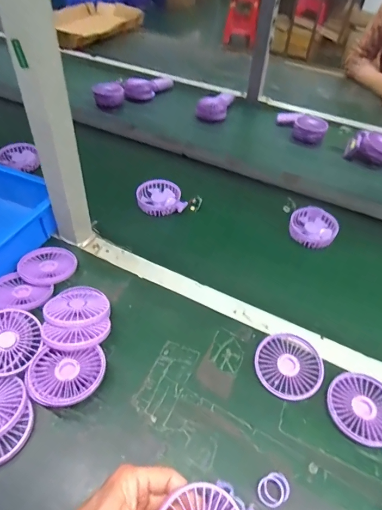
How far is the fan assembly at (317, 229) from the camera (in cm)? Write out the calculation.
Edges: (288, 227), (339, 227)
Real size ≈ 9.9 cm
Size in pixels = 339 - 288 = 51 px
Focal length ≈ 350 px
Distance = focal length × real size / size in pixels = 350 × 9.9 / 51 = 67.9 cm
